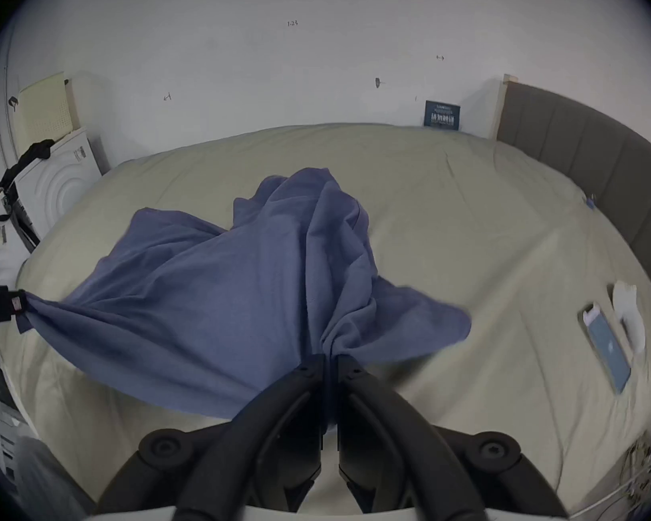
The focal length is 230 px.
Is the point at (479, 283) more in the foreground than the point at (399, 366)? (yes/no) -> no
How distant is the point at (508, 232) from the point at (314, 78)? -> 89.6 cm
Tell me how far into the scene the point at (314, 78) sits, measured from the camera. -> 73.0 cm
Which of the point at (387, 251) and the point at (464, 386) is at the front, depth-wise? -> the point at (464, 386)
